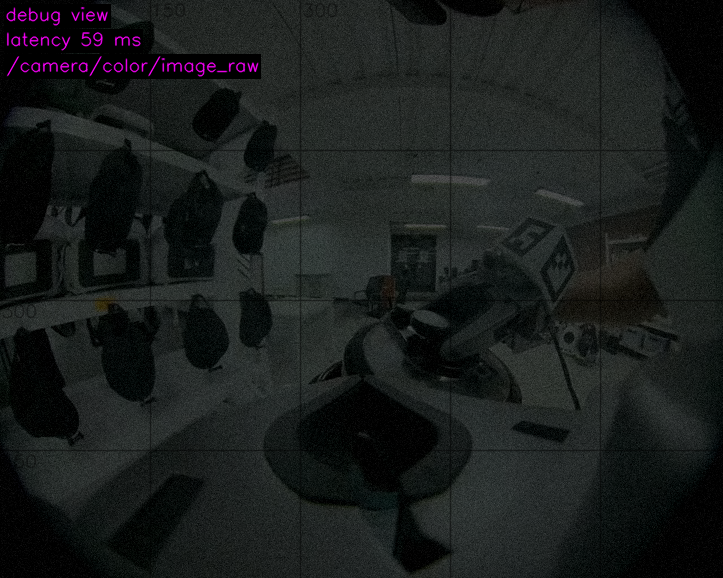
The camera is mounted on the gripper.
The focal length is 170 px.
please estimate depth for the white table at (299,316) The depth is 1.21 m.
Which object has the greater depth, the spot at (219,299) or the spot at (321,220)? The spot at (321,220) is deeper.
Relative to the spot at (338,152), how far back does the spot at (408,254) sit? Approximately 2.65 m.
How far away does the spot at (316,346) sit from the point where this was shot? Around 2.47 m.
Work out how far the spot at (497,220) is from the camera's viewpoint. 4.03 m.
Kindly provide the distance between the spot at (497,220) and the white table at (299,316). I'd say 5.78 m.
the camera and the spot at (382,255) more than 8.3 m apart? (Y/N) N.
